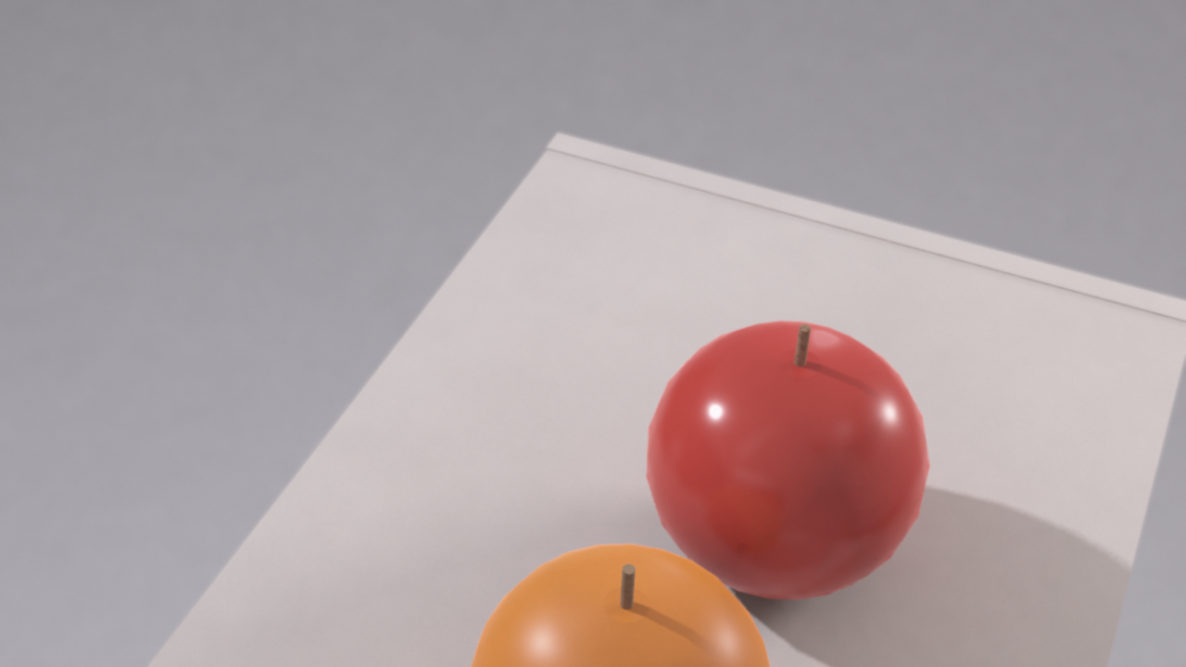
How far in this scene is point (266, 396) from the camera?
215.6 centimetres

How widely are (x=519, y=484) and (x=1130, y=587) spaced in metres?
1.671

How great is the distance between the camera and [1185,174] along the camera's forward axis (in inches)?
100.95

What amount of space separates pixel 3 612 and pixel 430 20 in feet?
4.209

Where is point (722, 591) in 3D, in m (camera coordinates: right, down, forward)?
(0.025, 0.051, 0.345)

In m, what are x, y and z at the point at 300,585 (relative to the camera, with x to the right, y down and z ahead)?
(-0.067, 0.058, 0.406)

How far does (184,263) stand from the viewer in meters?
2.345

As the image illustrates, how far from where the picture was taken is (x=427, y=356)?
0.467 m

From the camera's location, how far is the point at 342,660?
0.390 meters

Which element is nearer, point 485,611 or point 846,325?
point 485,611

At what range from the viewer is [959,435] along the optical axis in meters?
0.450

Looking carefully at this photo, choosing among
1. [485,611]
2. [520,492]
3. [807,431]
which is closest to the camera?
[807,431]

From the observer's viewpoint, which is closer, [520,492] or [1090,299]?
[520,492]

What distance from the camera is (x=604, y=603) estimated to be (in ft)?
1.090

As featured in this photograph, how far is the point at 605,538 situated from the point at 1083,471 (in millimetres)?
123

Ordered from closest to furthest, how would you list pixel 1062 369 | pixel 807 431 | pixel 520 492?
pixel 807 431, pixel 520 492, pixel 1062 369

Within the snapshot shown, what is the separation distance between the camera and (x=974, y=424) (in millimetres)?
453

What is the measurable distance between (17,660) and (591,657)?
1.660 m

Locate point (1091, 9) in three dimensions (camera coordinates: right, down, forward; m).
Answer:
(0.824, -0.535, 2.908)

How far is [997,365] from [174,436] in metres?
1.743

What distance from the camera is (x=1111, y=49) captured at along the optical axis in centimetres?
281.7

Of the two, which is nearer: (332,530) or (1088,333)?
(332,530)

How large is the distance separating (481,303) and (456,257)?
1897 mm
